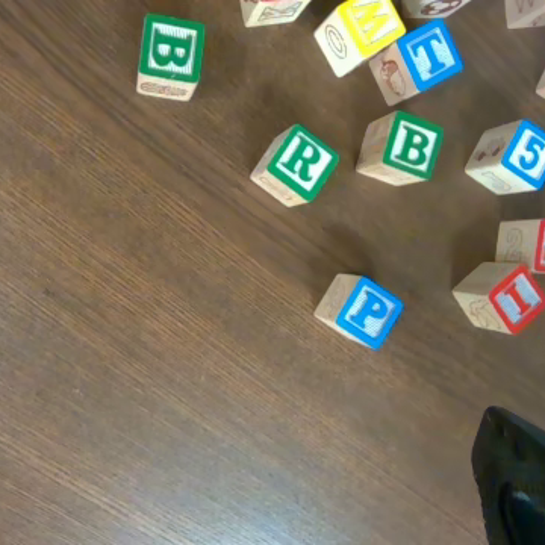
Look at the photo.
After a 90-degree clockwise rotation of the image, is the green block near (173,43) positioned below or above the yellow block near (371,38)?

above

Would pulling the green block near (173,43) toward the wooden block near (498,294) mean dragging it to the left in the image?

no

If the wooden block near (498,294) had been mistakenly moved to exactly where the yellow block near (371,38) is, which way would it need to go back in the image, left or right?

right

